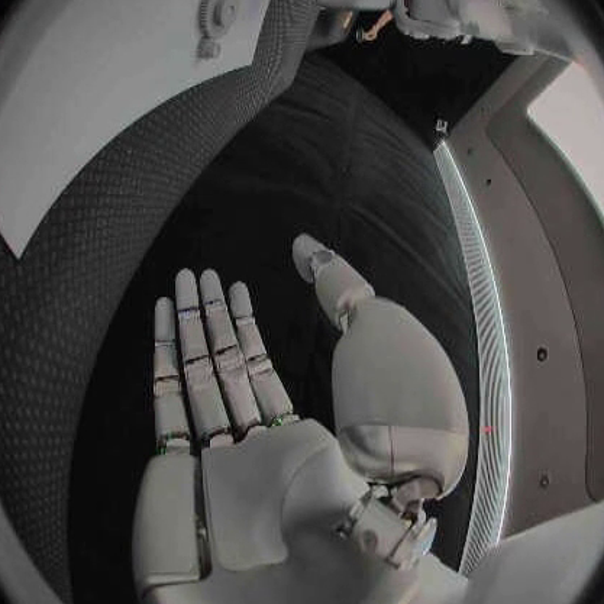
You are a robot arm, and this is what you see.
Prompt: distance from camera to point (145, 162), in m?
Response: 0.147 m

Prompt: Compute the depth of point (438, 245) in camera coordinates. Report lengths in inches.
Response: 45.4 in

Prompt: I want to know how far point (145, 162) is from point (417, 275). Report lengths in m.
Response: 1.236 m

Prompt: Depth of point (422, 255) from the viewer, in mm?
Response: 1109 mm

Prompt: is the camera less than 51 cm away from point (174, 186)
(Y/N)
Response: Y

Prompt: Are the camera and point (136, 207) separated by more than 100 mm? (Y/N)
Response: Y

